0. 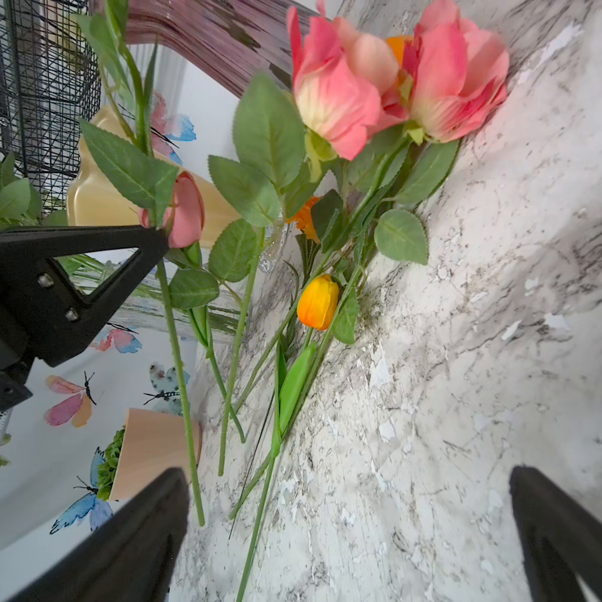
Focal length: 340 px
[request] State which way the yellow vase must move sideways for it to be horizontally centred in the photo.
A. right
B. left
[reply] A.
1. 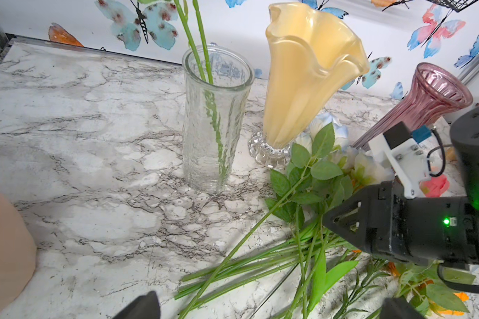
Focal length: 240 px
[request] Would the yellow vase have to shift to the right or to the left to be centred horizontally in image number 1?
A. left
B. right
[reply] A.
